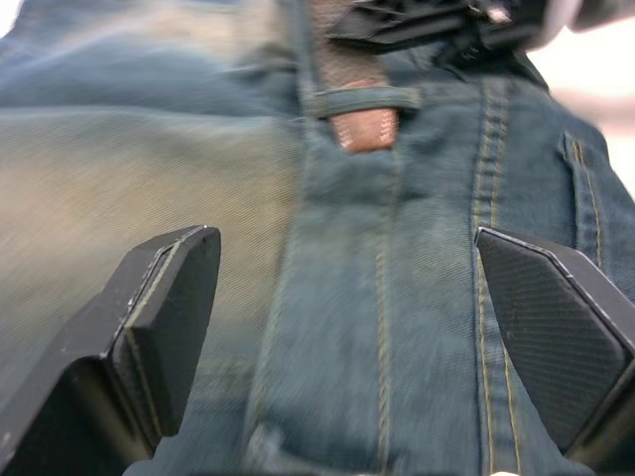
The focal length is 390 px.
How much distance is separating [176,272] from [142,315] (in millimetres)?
11

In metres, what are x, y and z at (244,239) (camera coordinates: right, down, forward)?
(-0.033, 0.001, 0.179)

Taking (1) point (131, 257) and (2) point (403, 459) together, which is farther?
(2) point (403, 459)

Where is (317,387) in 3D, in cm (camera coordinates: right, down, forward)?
(0.0, 5.5, 14.1)

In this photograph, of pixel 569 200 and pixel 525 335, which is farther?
pixel 569 200

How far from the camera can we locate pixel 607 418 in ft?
0.20

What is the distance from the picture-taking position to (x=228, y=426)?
135 mm

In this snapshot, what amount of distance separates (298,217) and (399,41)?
11.8 centimetres

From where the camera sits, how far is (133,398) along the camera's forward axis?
63 millimetres

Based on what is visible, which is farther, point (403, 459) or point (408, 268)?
point (408, 268)

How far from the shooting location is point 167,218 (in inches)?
7.12

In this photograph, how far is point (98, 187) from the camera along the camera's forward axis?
0.19m

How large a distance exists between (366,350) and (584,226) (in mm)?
127

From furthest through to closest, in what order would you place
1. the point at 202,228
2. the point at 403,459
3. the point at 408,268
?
the point at 408,268, the point at 403,459, the point at 202,228

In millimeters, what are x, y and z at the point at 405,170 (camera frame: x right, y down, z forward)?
(45, -34, 199)

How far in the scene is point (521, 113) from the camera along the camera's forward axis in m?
0.21

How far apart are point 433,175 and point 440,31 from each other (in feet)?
0.27

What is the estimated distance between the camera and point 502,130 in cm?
21.1

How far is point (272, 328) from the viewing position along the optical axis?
15.4 cm

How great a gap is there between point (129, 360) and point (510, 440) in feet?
0.43

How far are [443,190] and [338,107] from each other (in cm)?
7.2

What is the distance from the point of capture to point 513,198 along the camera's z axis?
197 millimetres

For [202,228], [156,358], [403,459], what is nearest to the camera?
[156,358]
